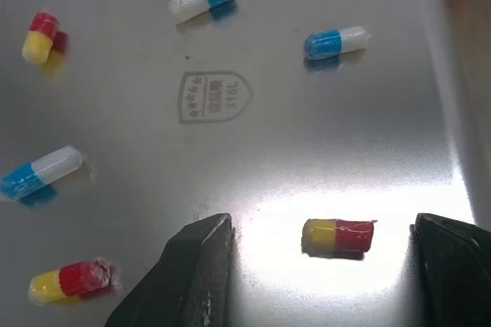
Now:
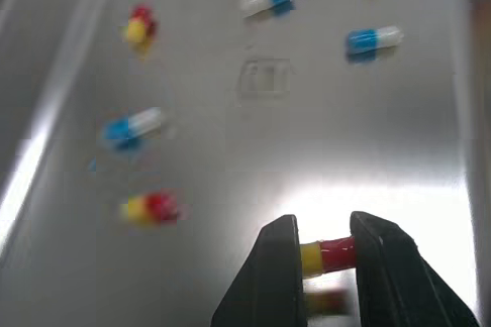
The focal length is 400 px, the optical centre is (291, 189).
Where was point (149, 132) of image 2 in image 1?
[65, 176]
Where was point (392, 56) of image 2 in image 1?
[359, 60]
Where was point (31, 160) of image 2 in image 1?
out of view
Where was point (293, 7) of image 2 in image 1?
[236, 8]
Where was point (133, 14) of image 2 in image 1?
[32, 27]
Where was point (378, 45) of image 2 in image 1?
[342, 50]
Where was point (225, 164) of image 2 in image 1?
[170, 209]
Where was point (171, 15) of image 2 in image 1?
[84, 25]
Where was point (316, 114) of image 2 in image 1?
[279, 136]
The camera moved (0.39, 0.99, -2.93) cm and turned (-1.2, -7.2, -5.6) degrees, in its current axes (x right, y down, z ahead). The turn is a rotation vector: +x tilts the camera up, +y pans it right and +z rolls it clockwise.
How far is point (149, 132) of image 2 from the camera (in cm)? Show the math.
Same point in image 1: (65, 176)
Lens distortion: small
Corrected for the turn = (65, 176) rotated by (1.2, 7.2, 5.6) degrees = (129, 150)
Parallax in x = 129 - 149 = -20 px
Pixels from centre = 129 - 291 = -162 px
Depth = (focal length * move right - pixels from centre * move ahead) / parallax = (400 * 0.39 - (-162) * (-2.93)) / (-20) = (156 - 474.66) / (-20) = -318.66 / (-20) = 15.9 cm
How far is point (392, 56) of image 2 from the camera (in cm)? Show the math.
Same point in image 1: (359, 60)
Lens distortion: small
Corrected for the turn = (359, 60) rotated by (1.2, 7.2, 5.6) degrees = (426, 56)
Parallax in x = 426 - 392 = 34 px
Pixels from centre = 426 - 291 = 135 px
Depth = (focal length * move right - pixels from centre * move ahead) / parallax = (400 * 0.39 - 135 * (-2.93)) / 34 = (156 - (-395.55)) / 34 = 551.55 / 34 = 16.2 cm
